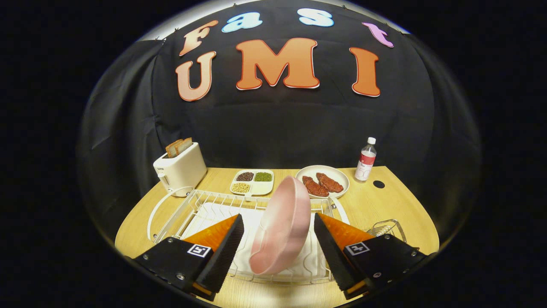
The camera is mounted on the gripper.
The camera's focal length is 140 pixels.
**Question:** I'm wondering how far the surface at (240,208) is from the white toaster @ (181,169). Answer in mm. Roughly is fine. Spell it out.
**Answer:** Two hundred fifty-two millimetres

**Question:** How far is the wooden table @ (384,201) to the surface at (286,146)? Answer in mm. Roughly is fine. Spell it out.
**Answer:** Four hundred eighty-nine millimetres

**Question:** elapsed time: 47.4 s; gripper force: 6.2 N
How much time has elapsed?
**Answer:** 47.4 s

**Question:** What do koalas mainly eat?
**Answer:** Eucalyptus leaves

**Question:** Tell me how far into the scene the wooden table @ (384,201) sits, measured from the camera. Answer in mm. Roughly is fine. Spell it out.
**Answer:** Three hundred fifty-one millimetres

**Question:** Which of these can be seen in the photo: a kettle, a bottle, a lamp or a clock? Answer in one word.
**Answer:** Bottle

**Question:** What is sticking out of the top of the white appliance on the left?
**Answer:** Slices of bread are sticking out of the top of the toaster.

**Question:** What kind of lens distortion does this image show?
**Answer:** Strong fisheye distortion

